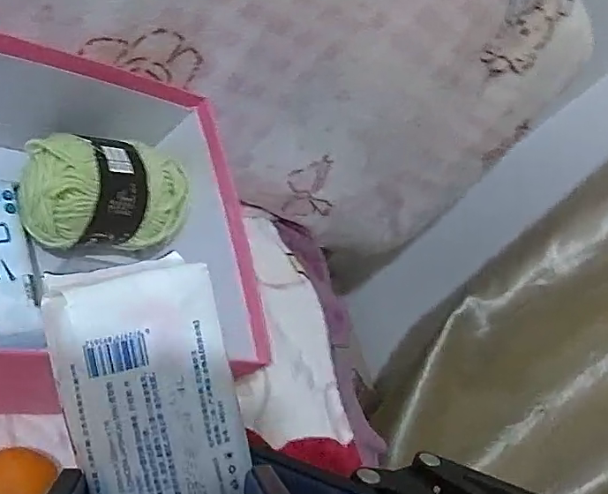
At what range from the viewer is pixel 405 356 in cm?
102.9

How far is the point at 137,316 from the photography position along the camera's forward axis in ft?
0.49

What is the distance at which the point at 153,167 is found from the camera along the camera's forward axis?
0.44 metres

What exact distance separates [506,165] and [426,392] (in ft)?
1.32

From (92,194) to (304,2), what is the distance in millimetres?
202

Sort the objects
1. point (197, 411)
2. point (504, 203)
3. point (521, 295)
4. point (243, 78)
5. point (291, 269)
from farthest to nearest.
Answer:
point (504, 203)
point (521, 295)
point (291, 269)
point (243, 78)
point (197, 411)

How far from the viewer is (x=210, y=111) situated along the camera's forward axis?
0.46 m

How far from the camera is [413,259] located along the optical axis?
1086mm

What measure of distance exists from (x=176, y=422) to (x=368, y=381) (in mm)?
938

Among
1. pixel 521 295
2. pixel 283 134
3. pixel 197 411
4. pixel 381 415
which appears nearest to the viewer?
pixel 197 411

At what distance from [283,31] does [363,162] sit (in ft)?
0.57

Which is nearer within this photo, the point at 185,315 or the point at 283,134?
the point at 185,315

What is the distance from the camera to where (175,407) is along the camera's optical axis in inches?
5.94

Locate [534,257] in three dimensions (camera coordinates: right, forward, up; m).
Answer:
(0.274, 0.751, -0.006)

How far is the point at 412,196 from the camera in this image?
0.67 m

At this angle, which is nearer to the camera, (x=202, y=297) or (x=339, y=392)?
(x=202, y=297)

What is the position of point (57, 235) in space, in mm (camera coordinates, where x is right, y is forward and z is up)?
(-155, 401, 10)

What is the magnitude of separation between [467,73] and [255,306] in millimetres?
299

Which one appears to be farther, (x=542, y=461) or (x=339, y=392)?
(x=542, y=461)

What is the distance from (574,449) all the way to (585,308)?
181 millimetres

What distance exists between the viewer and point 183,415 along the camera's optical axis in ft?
0.50

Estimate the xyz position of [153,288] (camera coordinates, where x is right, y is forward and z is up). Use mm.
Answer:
(-36, 154, -10)

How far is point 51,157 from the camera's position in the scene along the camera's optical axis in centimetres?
38.9
